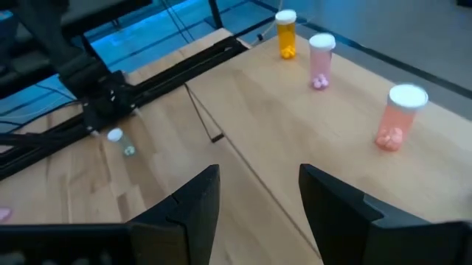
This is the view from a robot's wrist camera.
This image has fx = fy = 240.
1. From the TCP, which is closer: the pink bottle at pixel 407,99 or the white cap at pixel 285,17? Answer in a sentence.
The pink bottle is the closer one.
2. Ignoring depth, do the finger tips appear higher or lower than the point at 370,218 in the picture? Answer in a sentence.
The finger tips are higher in the picture.
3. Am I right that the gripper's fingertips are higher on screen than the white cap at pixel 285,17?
No.
